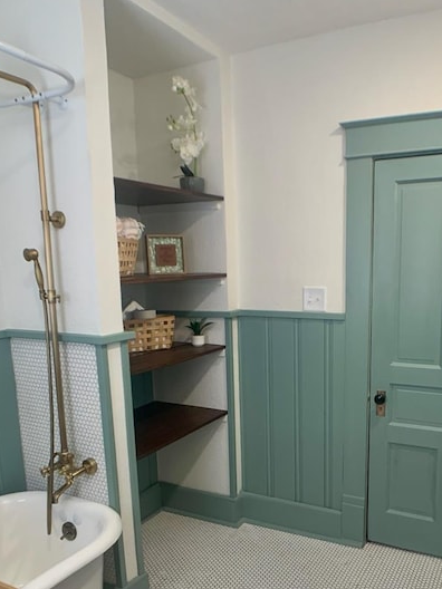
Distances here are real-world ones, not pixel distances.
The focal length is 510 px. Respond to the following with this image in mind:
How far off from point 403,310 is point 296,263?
59cm

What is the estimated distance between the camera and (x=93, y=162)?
1.95m

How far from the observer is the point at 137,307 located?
2.58 meters

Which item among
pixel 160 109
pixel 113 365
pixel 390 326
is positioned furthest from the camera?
pixel 160 109

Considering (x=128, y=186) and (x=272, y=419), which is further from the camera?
(x=272, y=419)

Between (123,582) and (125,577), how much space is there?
0.02m

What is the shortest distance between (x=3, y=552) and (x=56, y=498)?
11.8 inches

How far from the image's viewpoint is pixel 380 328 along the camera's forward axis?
241cm

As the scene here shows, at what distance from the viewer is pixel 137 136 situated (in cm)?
296

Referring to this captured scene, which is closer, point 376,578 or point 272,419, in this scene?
point 376,578

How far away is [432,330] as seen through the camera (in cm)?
229

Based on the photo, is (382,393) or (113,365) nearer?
(113,365)

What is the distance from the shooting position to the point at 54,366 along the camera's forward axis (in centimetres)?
204

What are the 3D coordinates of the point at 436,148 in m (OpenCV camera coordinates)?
(0.93, -0.62, 2.23)

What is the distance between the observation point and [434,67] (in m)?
2.24

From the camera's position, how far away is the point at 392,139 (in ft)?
7.63

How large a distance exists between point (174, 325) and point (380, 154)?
136 centimetres

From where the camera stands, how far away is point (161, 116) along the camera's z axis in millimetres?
2861

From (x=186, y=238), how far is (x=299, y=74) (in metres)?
0.97

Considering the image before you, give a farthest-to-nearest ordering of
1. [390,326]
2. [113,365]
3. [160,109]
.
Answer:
[160,109]
[390,326]
[113,365]

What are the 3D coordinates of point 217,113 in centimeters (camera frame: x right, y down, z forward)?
(-1, -88, 269)

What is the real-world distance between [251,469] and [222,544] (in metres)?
0.43

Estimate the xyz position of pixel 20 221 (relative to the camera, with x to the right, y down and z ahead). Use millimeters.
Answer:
(-779, -273, 2168)
